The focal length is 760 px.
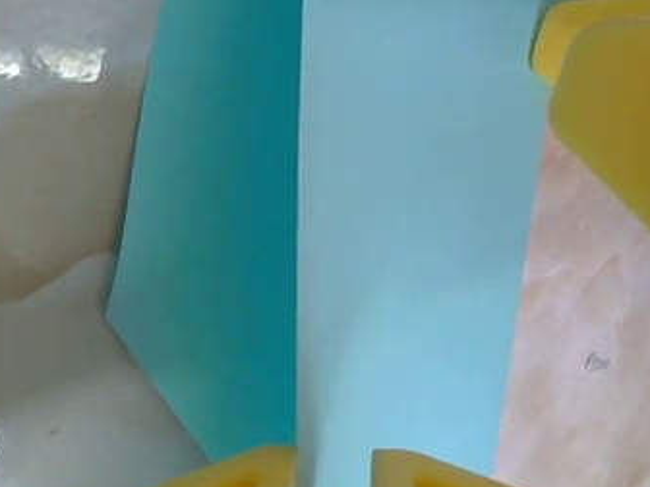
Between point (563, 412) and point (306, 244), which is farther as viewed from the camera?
point (563, 412)

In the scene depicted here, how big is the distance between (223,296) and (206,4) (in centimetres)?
4.2

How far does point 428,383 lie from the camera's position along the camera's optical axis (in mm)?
158

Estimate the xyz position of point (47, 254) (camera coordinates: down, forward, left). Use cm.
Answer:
(0.1, 10.0, 3.6)

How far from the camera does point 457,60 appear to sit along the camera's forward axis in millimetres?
142

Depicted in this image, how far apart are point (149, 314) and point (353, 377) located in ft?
0.15

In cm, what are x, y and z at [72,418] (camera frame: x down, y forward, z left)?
(2.5, 10.8, 3.5)

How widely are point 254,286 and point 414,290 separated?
0.04 meters

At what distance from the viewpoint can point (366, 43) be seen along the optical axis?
125 mm

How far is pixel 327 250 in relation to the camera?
12.9 centimetres

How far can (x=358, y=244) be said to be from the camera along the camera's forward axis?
0.13 m

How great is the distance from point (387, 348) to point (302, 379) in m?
0.02

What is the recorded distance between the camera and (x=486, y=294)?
0.542 feet

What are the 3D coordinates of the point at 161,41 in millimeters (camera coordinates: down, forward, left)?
(-27, 101, 22)

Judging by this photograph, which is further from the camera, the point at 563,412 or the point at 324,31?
the point at 563,412

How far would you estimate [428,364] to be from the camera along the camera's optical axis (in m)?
0.16

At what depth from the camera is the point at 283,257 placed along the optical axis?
0.12 meters

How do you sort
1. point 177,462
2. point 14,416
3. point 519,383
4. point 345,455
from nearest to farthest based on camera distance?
point 14,416 → point 177,462 → point 345,455 → point 519,383

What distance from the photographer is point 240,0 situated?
0.348 ft

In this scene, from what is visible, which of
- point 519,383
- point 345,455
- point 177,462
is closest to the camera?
point 177,462

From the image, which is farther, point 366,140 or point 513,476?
point 513,476

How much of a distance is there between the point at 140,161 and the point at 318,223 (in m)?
0.04

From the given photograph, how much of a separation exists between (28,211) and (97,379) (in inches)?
1.08
